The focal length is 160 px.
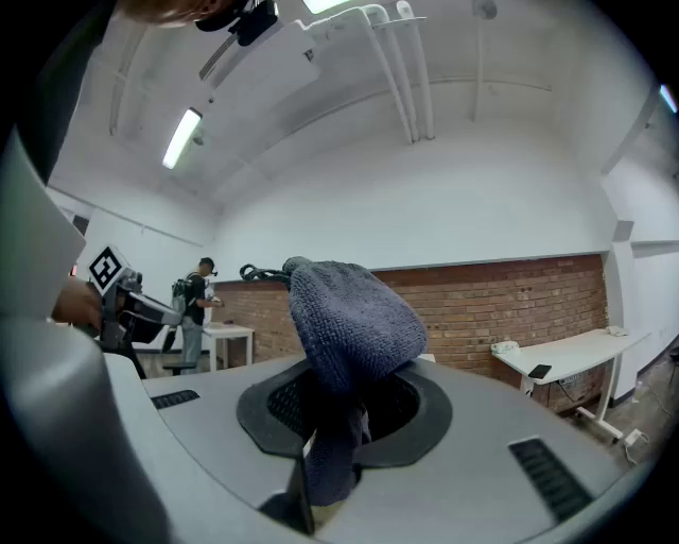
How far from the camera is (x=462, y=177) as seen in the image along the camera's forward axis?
1055 millimetres

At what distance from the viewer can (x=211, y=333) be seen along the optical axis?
1.380 meters

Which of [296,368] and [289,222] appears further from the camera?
[289,222]

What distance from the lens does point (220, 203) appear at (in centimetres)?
276.3

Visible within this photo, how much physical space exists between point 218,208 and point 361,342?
163.68 inches

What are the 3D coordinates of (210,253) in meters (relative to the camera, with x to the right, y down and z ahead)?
(-2.805, -0.338, 2.731)

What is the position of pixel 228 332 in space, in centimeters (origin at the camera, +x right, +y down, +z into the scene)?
(-139.3, 73.4, 158.1)

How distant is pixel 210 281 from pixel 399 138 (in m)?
3.676

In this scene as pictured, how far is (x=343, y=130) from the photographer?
1574 mm

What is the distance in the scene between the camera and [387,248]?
1216 millimetres

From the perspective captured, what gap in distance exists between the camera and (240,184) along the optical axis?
2370mm

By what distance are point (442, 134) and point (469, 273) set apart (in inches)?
55.84

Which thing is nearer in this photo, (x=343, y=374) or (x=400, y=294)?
(x=343, y=374)

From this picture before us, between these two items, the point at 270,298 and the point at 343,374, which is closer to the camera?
the point at 343,374

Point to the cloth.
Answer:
[350, 312]

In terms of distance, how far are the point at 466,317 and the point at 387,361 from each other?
1.289 m

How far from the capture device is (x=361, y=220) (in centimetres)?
136.5

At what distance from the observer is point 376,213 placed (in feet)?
4.323
